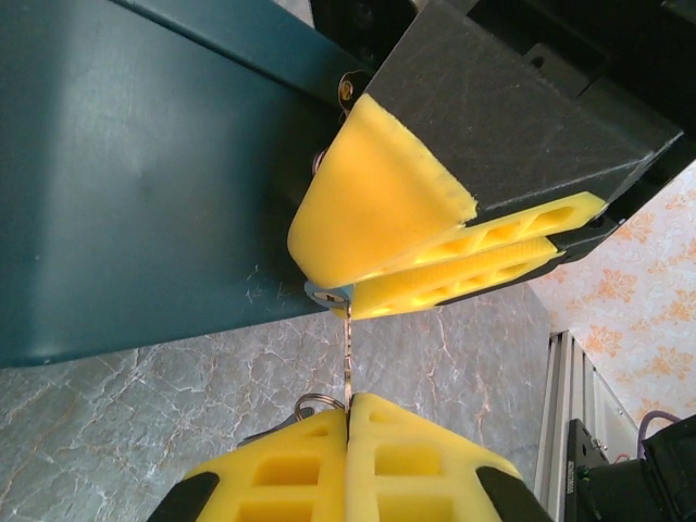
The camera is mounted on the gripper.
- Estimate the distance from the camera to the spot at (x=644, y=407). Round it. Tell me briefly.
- Looks like 26 in.
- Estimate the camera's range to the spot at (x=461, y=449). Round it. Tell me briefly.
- Estimated at 3 in.
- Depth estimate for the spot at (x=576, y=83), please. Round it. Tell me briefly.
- Roughly 4 in.
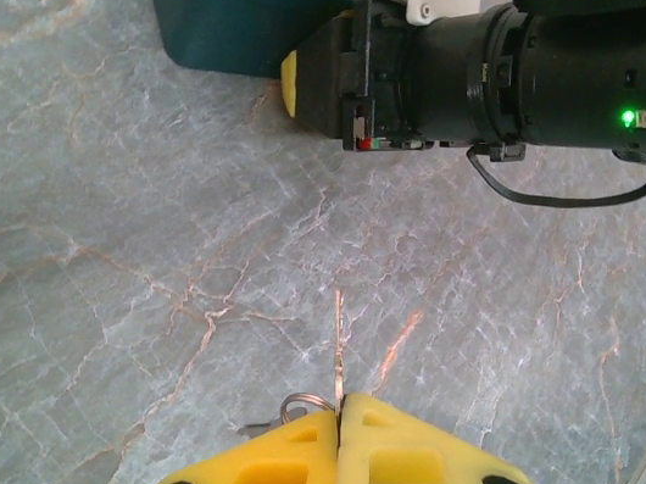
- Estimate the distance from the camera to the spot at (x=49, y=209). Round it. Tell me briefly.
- Looks like 8 in.
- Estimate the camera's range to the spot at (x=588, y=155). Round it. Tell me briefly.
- Estimated at 20 in.
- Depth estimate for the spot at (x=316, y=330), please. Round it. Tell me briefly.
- Roughly 10 in.
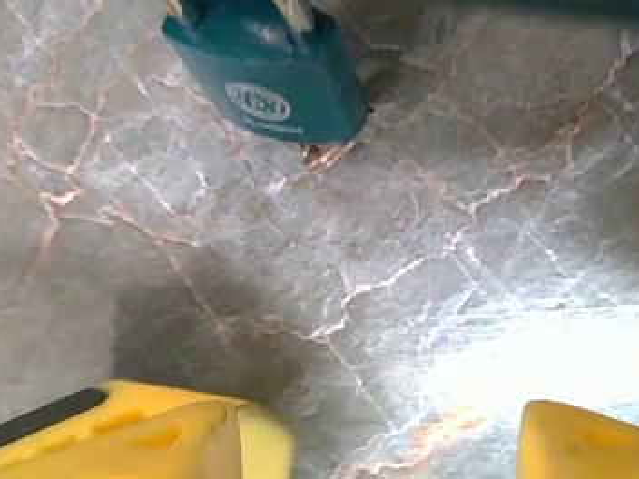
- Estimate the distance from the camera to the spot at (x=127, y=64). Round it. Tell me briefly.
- Looks like 6 in.
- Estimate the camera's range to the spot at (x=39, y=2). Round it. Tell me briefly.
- Estimated at 6 in.
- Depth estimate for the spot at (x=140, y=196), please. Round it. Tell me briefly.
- Roughly 6 in.
